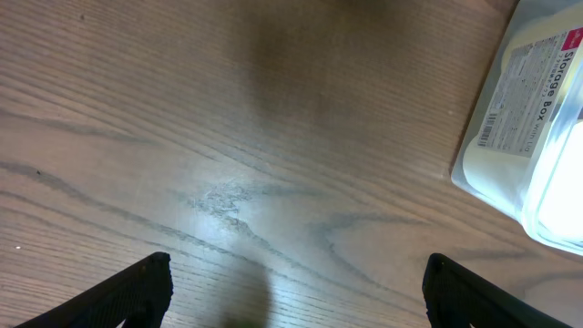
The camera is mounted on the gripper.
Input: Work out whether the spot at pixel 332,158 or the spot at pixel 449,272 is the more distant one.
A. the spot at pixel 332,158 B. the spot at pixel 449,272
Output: A
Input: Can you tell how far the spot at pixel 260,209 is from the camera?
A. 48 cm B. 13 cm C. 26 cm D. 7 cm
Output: C
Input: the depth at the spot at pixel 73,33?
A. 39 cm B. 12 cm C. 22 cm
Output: C
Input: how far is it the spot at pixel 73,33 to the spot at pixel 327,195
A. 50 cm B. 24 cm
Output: B
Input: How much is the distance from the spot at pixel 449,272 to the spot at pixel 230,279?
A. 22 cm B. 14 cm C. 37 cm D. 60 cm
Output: A
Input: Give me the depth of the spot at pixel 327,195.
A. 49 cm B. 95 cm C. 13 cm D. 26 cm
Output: D
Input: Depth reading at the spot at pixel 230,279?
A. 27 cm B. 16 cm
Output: A
